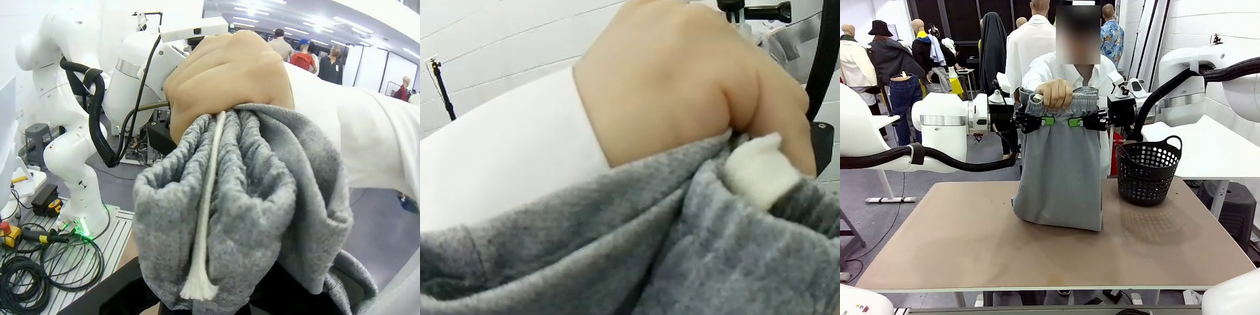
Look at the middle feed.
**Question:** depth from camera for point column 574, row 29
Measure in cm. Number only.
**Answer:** 183.1

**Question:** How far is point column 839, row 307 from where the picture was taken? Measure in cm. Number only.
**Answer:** 58.3

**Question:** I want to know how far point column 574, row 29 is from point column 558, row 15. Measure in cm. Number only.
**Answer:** 10.5

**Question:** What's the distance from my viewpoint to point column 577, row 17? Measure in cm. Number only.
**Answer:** 180.3

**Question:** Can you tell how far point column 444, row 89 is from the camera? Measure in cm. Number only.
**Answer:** 173.8

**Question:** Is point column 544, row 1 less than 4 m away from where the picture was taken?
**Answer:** yes

